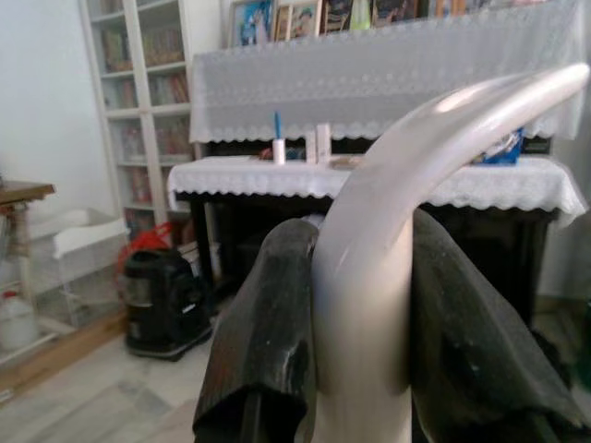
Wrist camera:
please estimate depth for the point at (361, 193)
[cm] 6.8 cm.
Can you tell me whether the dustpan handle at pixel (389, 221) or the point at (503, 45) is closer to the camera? The dustpan handle at pixel (389, 221).
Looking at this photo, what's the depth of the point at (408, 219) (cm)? 6.5 cm.
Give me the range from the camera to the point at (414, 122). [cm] 6.8 cm.
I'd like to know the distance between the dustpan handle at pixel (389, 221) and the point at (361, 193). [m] 0.008 m.
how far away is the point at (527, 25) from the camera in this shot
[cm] 109.8 cm.
